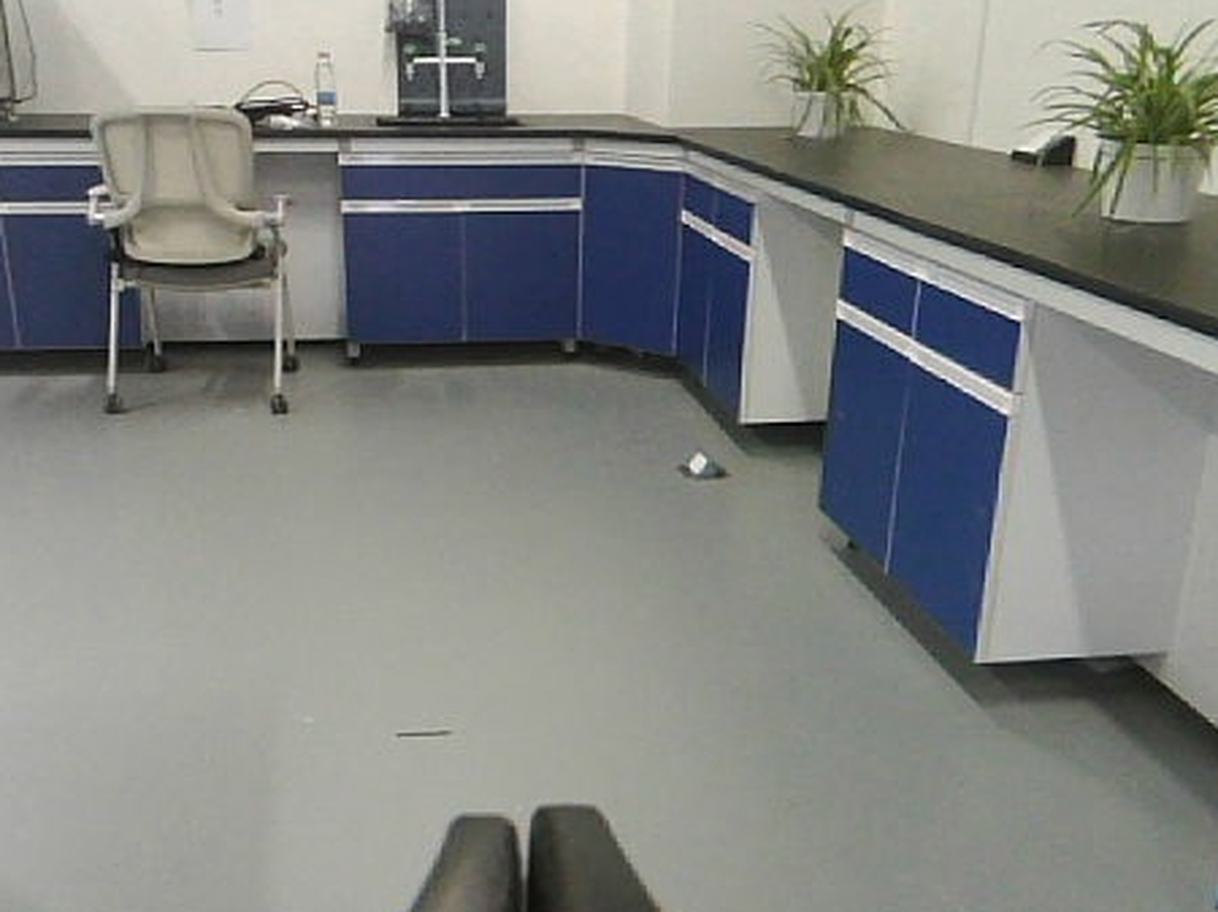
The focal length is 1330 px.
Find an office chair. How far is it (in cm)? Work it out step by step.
Position in the image: (193, 231)
Opposite edges: (110, 268), (285, 256)
Size in pixels = sqrt((285 - 110)^2 + (268 - 256)^2) = 175 px
Physical size ≈ 50.2 cm
Distance = focal length * physical size / size in pixels = 1330 * 50.2 / 175 = 381.5 cm
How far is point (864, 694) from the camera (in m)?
2.31
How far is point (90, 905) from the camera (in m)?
1.75
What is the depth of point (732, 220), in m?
3.60
